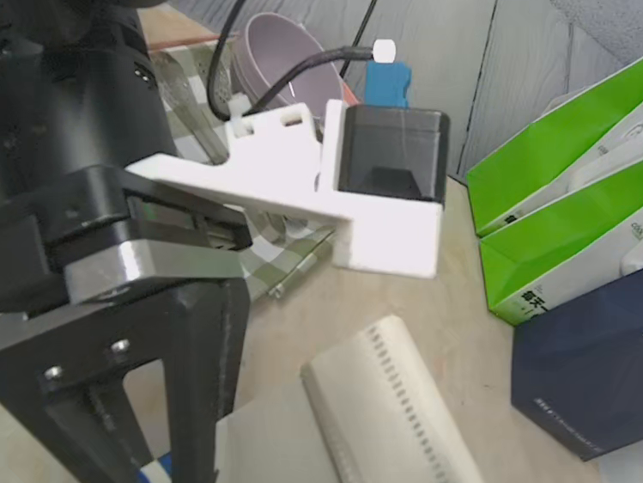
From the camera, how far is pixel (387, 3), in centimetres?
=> 62 cm
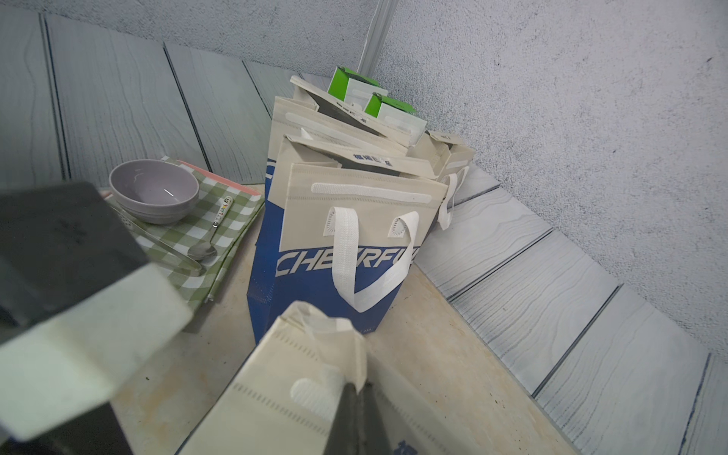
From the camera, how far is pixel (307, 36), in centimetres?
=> 53 cm
